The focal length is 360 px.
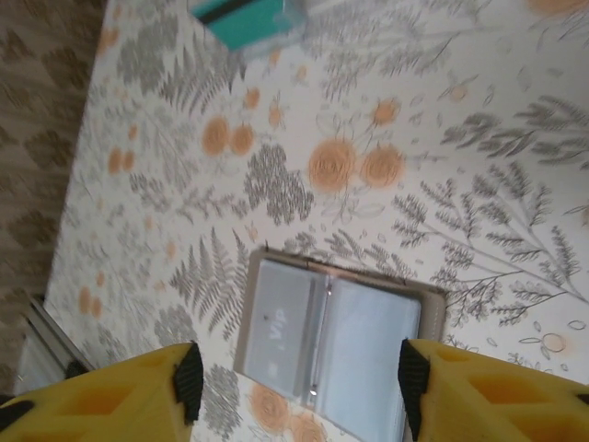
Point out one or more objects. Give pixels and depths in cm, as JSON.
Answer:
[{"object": "pale credit card", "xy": [279, 333], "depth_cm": 27.3}]

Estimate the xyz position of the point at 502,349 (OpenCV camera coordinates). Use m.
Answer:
(0.110, 0.069, 0.191)

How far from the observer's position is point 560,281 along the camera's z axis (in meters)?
0.179

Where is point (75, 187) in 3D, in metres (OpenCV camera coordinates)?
(-0.358, -0.054, 0.573)

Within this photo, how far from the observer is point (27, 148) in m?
0.589

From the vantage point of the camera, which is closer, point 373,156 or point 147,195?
point 373,156

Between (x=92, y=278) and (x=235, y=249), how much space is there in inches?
11.54

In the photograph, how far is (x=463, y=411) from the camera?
6.1 cm

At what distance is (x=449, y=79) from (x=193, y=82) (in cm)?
27.9

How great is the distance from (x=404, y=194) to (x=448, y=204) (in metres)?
0.029

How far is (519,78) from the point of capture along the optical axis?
199 millimetres

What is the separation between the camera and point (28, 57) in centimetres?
56.6

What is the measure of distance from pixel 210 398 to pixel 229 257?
130 millimetres

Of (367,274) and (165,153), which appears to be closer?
(367,274)

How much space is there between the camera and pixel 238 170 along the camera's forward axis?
0.335m

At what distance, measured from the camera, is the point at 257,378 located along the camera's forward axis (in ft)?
0.921

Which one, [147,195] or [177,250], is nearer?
[177,250]

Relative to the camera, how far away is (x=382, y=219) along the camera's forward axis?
242mm
